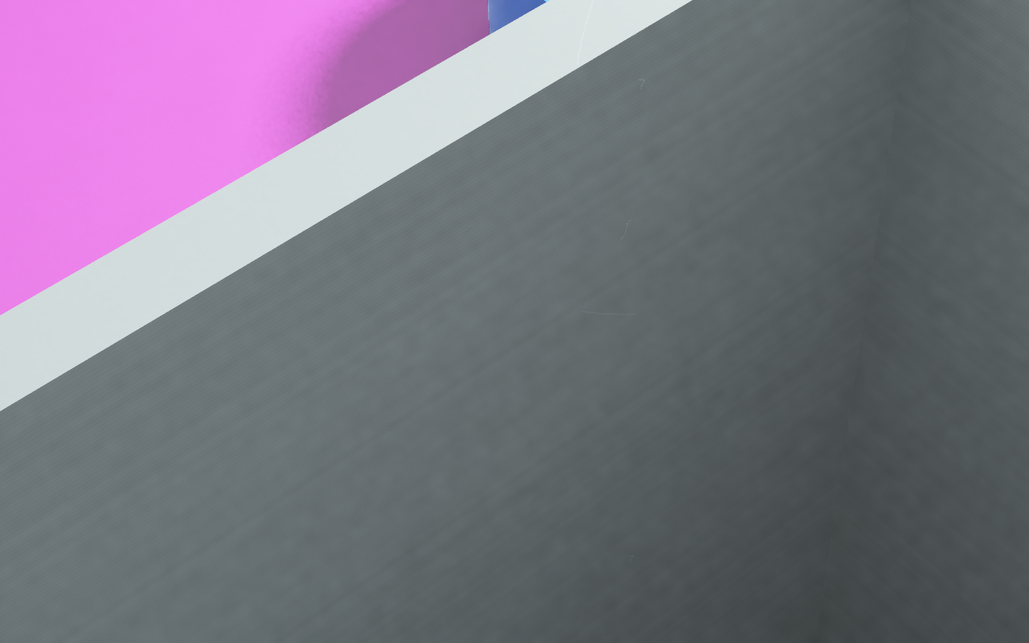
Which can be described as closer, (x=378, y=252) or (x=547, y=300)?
(x=378, y=252)

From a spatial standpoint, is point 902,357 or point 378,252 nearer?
point 378,252

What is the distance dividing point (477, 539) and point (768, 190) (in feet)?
0.199

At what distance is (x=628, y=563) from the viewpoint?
12.65 inches

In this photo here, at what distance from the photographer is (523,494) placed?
287mm

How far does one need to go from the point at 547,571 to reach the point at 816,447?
0.059m

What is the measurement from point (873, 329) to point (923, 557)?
0.046 metres

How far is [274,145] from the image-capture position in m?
0.541

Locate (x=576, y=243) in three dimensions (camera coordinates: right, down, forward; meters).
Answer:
(0.008, -0.009, 0.257)

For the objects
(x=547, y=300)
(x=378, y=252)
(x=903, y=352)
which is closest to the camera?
(x=378, y=252)

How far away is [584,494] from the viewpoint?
29.8cm

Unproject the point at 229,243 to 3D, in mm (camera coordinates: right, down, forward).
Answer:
(-30, -8, 220)

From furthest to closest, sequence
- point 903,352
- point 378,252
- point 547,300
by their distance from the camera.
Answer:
point 903,352 > point 547,300 > point 378,252

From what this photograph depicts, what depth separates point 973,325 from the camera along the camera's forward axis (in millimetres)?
302

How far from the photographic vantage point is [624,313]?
0.275m

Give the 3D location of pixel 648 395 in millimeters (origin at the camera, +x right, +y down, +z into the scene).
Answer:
(18, 10, 293)

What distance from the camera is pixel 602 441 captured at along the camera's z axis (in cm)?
29.2

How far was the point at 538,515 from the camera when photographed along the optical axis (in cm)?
29.3

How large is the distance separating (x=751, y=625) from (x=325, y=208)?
0.560ft

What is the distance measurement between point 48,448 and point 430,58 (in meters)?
0.356

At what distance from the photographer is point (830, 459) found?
1.142ft

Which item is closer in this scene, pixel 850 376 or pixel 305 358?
pixel 305 358

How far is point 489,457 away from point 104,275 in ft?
0.237
